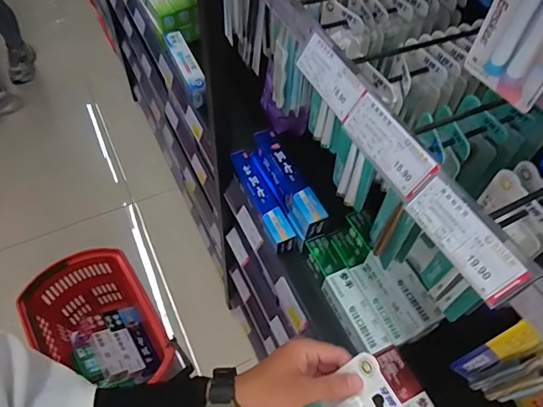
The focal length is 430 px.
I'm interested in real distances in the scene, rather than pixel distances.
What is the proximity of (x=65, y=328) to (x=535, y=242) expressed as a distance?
52.15 inches

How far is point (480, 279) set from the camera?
1.050ft

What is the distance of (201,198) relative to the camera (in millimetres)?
1452

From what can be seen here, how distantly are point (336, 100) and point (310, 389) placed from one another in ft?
0.908

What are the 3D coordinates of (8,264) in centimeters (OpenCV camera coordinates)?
(-104.1, 24.0, 168.0)

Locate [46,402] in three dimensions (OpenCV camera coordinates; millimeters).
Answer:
(-212, 188, 401)

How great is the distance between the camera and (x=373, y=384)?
1.301 feet

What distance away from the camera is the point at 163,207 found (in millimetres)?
1890

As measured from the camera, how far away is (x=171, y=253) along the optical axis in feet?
6.559

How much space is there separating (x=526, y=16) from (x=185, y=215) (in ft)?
5.690

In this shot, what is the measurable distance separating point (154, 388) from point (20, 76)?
2108mm

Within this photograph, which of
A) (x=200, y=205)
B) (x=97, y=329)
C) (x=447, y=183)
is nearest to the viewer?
(x=447, y=183)

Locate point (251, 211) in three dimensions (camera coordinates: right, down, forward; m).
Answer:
(-0.041, 0.017, 0.864)

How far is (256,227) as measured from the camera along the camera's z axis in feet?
2.832

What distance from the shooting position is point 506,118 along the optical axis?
17.68 inches

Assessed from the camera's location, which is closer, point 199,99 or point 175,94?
point 199,99

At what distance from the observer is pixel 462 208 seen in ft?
1.071

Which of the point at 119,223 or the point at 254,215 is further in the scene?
the point at 119,223

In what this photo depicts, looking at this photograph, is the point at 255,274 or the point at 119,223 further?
the point at 119,223

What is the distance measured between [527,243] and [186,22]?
1.028 meters

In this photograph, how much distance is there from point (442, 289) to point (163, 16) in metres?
0.957

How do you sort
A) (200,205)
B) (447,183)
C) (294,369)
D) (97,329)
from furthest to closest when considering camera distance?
1. (200,205)
2. (97,329)
3. (294,369)
4. (447,183)

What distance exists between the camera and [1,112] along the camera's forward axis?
194.5 cm
